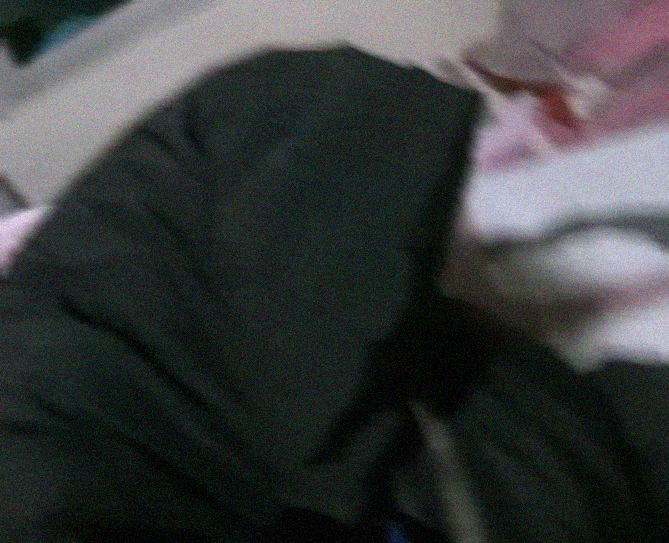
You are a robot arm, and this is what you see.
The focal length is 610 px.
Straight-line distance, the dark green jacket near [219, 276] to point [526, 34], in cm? 124.0 cm.
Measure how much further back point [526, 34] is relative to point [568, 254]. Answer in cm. 89.2 cm.
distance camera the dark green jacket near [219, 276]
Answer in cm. 16.1 cm.
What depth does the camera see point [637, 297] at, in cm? 26.6 cm.
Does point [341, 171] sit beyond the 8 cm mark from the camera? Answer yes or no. Yes.
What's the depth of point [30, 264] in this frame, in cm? 17.8 cm.
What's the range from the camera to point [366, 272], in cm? 15.5 cm.
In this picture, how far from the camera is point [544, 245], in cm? 32.4 cm.
